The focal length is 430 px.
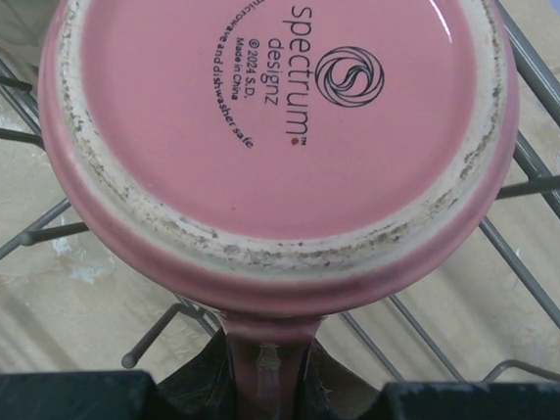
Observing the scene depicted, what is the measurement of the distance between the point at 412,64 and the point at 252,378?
0.069 meters

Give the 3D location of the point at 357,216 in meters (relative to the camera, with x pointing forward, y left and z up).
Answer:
(0.068, -0.012, -0.001)

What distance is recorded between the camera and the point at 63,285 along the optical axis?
22.5 cm

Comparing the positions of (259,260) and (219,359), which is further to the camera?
(219,359)

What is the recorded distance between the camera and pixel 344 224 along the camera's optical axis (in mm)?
67

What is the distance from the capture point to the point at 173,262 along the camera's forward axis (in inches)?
2.59

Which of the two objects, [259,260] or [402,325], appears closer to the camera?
[259,260]

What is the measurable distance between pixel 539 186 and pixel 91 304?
215mm

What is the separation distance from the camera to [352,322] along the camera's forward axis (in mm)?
253

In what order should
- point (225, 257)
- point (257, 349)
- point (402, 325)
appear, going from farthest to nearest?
point (402, 325) → point (257, 349) → point (225, 257)

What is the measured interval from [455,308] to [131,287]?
7.79 inches

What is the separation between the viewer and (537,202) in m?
0.286

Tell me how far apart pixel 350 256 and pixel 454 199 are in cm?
2.1

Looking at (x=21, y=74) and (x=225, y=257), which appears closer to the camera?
(x=225, y=257)

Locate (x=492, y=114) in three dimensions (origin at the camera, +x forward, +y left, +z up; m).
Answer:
(0.076, -0.038, 0.017)

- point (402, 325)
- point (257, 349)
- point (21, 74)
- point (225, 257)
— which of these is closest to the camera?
point (225, 257)

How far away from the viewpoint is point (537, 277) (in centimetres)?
28.1

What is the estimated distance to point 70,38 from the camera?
2.78 inches

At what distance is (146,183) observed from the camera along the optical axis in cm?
6.6

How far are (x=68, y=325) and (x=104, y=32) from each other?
196mm

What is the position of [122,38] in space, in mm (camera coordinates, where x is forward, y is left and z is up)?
(74, 27, 30)

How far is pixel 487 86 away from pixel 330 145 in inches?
1.23

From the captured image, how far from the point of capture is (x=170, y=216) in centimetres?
6.5
